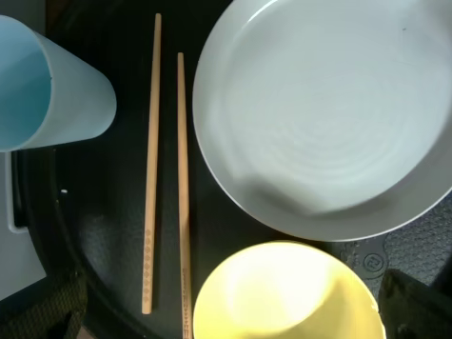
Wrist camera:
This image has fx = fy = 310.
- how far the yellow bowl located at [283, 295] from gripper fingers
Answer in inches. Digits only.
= 6.3
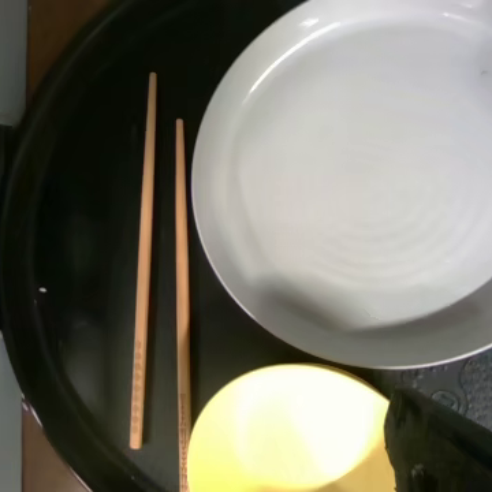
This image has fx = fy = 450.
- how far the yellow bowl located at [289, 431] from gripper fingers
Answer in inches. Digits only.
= 7.2
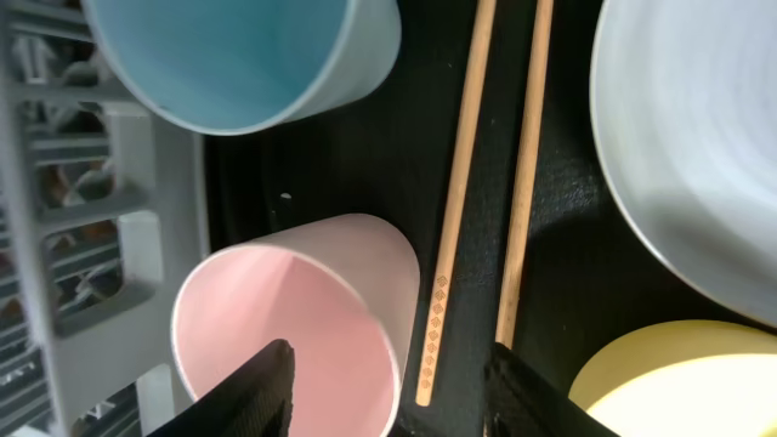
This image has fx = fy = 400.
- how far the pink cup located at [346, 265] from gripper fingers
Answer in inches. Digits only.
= 1.2
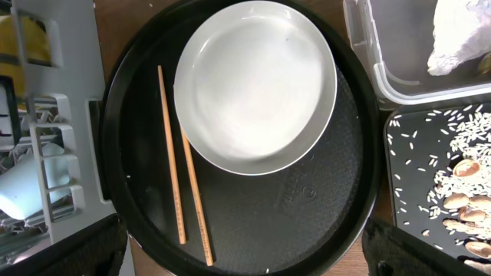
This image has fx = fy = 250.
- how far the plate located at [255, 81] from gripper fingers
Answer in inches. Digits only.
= 8.7
